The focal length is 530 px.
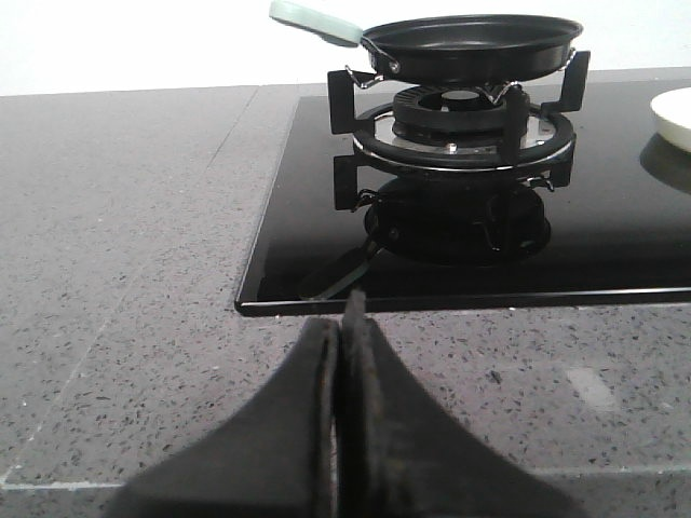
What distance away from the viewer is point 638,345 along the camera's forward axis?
21.8cm

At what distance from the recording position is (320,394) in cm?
8.6

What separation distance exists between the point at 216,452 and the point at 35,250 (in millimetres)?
302

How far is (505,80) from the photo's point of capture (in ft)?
1.17

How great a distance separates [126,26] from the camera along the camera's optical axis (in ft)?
2.19

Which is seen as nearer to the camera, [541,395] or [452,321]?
[541,395]

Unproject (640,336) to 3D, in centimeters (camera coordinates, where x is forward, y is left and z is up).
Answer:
(22.3, -12.3, -4.2)

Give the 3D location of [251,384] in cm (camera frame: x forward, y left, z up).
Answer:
(20.6, 3.7, -5.8)

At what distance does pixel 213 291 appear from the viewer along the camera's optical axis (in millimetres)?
266

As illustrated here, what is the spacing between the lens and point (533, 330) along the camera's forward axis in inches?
9.01

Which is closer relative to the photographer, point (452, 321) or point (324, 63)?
point (452, 321)

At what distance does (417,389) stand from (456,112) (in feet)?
1.11

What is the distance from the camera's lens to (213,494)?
54 mm

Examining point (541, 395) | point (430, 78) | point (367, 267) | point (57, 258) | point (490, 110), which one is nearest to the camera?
point (541, 395)

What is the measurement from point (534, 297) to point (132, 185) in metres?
0.30

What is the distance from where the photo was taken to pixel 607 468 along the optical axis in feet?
0.55

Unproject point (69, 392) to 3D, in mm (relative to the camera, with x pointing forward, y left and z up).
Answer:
(207, 108, -61)

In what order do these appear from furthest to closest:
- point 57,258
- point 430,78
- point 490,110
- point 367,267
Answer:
point 490,110 > point 430,78 > point 57,258 > point 367,267

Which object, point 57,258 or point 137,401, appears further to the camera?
point 57,258

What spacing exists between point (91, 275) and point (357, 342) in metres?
0.23

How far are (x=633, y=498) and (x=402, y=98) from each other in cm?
32.8

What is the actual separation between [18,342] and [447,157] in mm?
280

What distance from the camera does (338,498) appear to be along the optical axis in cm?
9.6
